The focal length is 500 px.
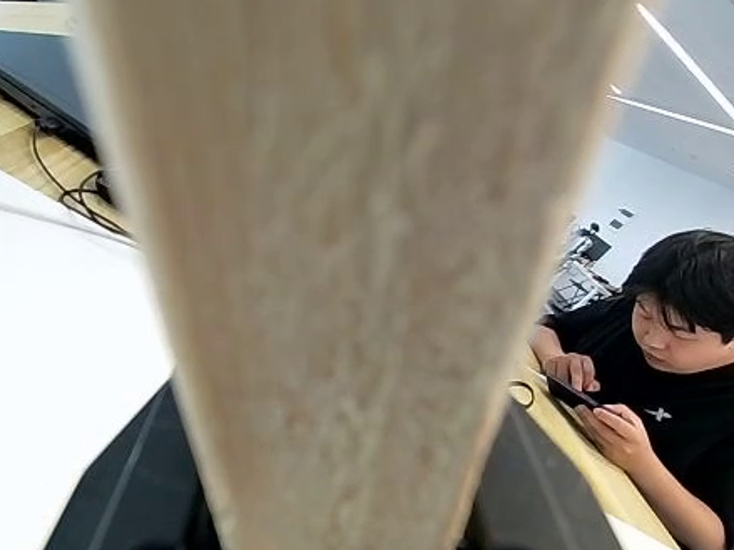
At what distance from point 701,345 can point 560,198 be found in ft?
3.27

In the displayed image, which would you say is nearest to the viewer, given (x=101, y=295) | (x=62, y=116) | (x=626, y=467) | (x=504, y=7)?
(x=504, y=7)

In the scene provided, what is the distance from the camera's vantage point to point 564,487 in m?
0.06

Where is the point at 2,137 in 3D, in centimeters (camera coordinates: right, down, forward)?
(-31.6, -11.8, 43.0)

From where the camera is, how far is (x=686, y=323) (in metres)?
0.85

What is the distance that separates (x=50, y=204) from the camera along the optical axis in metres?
0.39

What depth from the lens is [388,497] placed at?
0.05 meters

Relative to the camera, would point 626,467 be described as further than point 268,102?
Yes

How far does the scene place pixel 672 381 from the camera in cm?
94.4

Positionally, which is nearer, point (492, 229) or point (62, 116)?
point (492, 229)

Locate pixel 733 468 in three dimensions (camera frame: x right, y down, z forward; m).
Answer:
(0.608, 0.325, 0.866)

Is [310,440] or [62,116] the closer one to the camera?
[310,440]

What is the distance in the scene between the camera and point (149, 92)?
0.118ft

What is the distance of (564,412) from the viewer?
0.94m

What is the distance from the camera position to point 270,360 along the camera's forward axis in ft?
0.15

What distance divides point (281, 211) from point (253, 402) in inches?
0.75

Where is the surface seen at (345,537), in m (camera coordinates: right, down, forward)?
(-0.002, 0.030, 0.056)

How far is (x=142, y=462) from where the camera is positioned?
0.06 m

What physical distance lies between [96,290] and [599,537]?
14.25 inches

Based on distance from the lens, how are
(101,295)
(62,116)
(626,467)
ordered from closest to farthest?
(101,295)
(62,116)
(626,467)

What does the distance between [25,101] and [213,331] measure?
0.57 m

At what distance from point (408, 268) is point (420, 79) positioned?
14 mm

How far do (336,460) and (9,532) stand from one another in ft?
0.72
